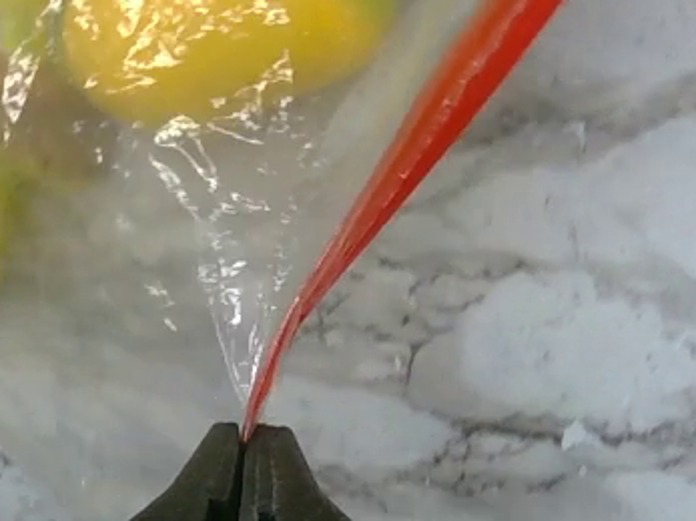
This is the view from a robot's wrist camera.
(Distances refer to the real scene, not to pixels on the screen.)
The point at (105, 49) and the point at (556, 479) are 18.3 centimeters apart.
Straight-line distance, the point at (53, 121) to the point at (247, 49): 8.1 centimeters.
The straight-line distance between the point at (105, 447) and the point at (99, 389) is 2.1 centimeters.
